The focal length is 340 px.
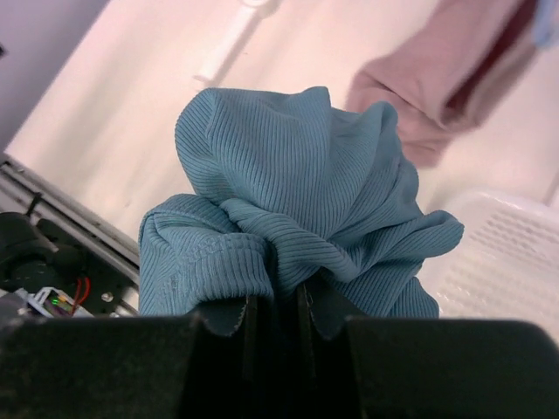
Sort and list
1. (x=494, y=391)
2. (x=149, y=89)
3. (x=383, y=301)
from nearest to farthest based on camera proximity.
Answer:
(x=494, y=391), (x=383, y=301), (x=149, y=89)

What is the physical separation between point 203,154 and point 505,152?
442 mm

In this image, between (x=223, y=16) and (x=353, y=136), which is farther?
(x=223, y=16)

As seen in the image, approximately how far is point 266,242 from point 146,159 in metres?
0.484

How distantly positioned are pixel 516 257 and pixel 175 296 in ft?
1.358

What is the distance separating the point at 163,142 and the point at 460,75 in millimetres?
427

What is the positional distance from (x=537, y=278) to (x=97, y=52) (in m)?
0.764

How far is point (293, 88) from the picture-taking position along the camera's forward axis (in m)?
0.517

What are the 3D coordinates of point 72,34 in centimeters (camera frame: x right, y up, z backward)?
(-40.7, 34.5, -65.1)

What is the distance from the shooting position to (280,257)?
112 millimetres

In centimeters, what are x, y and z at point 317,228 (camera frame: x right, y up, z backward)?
(1.3, -0.5, -12.6)

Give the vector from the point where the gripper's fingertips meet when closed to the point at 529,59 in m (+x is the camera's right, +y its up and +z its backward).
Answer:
(0.183, 0.132, -0.099)

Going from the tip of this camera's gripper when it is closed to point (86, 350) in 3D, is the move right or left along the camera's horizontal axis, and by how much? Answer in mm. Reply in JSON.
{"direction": "left", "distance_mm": 17}

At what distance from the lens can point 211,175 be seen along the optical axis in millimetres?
129

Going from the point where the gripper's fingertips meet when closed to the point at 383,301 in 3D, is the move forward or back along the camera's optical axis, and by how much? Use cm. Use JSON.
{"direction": "back", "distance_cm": 2.1}

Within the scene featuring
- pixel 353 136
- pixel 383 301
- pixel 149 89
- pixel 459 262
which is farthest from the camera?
pixel 149 89

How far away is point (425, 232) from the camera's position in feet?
0.466

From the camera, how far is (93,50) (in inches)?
24.33

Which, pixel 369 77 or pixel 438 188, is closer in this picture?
pixel 438 188

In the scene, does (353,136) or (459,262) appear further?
(459,262)

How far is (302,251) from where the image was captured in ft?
0.368

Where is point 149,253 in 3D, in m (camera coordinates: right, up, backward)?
(-0.053, -0.016, -0.136)

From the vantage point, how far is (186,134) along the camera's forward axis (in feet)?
0.435

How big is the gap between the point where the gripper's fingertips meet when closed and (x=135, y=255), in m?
0.419

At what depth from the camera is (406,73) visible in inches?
18.14

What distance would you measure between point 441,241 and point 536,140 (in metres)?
0.397

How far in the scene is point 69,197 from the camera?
0.556 meters
